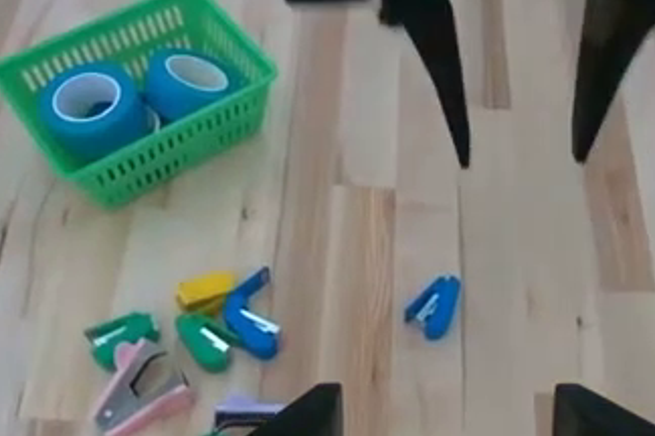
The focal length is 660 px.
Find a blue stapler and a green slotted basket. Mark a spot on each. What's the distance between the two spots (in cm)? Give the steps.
Blue stapler: pixel (431, 311), depth ~ 40.4 cm
Green slotted basket: pixel (178, 19), depth ~ 46.9 cm
Offset across the image ~ 27.5 cm
Depth offset = 46.9 - 40.4 = 6.5 cm
Total distance = sqrt(offset across the image**2 + depth offset**2) = sqrt(27.5**2 + 6.5**2) = 28.3 cm
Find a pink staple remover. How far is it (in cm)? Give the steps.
Pixel: (126, 410)
Opposite edges: (118, 348), (150, 420)
Size in the image = sqrt((150 - 118)**2 + (420 - 348)**2) = 79 px
Physical size ~ 4.6 cm
Depth = focal length * physical size / size in the image = 660 * 4.6 / 79 = 38.4 cm
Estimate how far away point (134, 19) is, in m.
0.451
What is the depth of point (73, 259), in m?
0.420
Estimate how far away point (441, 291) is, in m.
0.409
